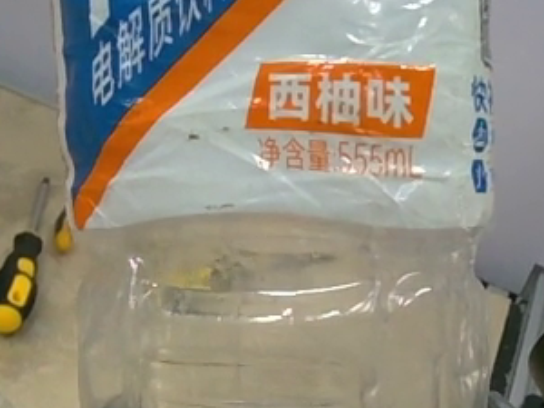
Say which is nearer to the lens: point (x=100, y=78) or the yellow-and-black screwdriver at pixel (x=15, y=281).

point (x=100, y=78)

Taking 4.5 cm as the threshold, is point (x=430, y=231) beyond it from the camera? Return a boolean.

true

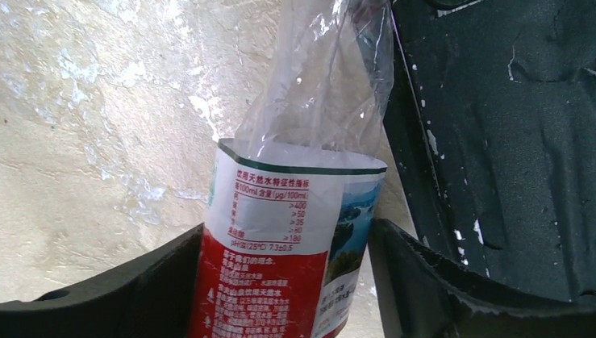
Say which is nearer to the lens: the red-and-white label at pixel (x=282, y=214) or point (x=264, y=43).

red-and-white label at pixel (x=282, y=214)

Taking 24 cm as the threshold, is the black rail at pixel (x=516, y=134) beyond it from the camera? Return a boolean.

false

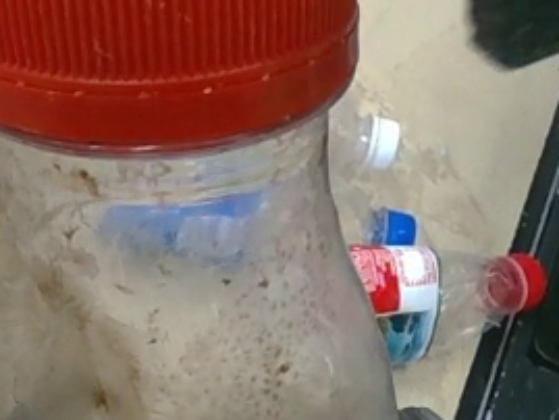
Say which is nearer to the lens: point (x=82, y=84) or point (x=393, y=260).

point (x=82, y=84)

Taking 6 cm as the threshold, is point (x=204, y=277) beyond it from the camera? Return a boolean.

true

